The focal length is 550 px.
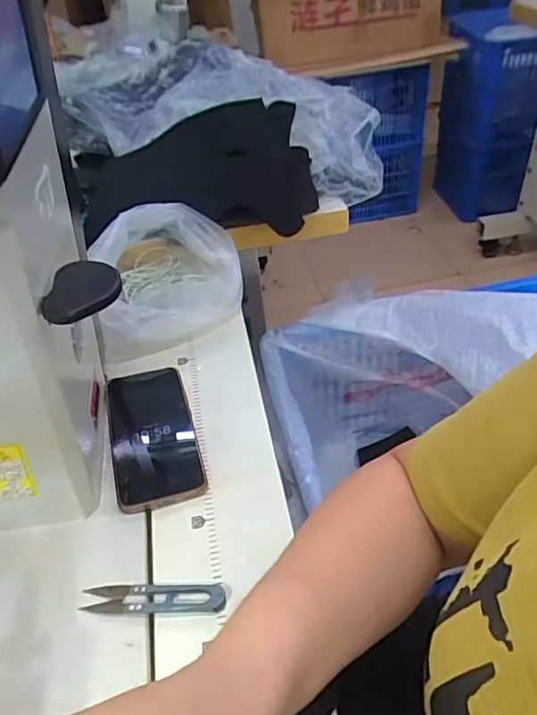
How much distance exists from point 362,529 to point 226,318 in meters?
0.355

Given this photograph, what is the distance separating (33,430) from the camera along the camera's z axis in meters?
0.371

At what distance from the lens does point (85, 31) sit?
1.351m

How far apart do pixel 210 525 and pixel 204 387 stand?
0.162 m

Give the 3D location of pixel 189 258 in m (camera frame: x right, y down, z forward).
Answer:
(-0.101, -0.126, 0.696)

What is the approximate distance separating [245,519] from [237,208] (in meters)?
0.409

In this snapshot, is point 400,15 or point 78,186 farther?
point 400,15

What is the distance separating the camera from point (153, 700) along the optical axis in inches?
7.54

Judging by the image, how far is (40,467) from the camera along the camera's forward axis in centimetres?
39.7

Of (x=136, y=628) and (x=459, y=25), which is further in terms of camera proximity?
(x=459, y=25)

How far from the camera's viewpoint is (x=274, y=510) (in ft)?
1.495

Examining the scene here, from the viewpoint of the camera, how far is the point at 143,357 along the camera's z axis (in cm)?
60.3

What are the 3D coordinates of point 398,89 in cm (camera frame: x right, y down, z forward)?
(44.8, -92.6, 188.6)

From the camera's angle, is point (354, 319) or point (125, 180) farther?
point (354, 319)

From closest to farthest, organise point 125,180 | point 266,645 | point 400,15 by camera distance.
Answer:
point 266,645 → point 125,180 → point 400,15

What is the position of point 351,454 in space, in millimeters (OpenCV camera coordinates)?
(157, 182, 1029)

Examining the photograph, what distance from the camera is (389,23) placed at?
171.9cm

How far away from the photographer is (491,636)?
0.216m

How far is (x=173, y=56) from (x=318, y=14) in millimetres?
1140

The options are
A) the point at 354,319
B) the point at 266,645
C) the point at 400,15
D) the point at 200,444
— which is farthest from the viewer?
the point at 400,15

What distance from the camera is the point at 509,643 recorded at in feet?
0.690

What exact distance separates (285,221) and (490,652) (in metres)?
0.592

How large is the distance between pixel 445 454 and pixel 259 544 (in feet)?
0.584
